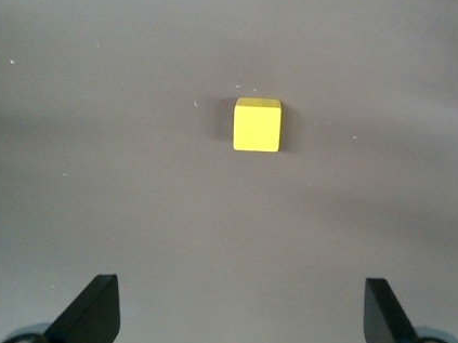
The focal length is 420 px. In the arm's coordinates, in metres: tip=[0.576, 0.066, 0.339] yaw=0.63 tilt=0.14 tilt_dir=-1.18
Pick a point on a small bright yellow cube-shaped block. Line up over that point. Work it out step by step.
Small bright yellow cube-shaped block: at (257, 123)
Going straight down, the gripper lands at: (269, 124)
Gap right in the image ≈ -0.013 m
Gap up in the image ≈ 0.001 m
Image right, in the arm's axes = (cos(yaw), sin(yaw)) = (cos(0.63), sin(0.63)) = (0.808, 0.589)
Image up, in the arm's axes = (-sin(yaw), cos(yaw)) = (-0.589, 0.808)
Move = gap right × image right + gap up × image up = -0.013 × (0.808, 0.589) + 0.001 × (-0.589, 0.808) = (-0.011, -0.007) m
Goal = tip + move = (0.576, 0.066) + (-0.011, -0.007) = (0.565, 0.059) m
Distance to move = √((-0.011)² + (-0.007)²) = 0.013 m
Lined up to begin with (within 0.02 m)? 0.013 < 0.02, so yes
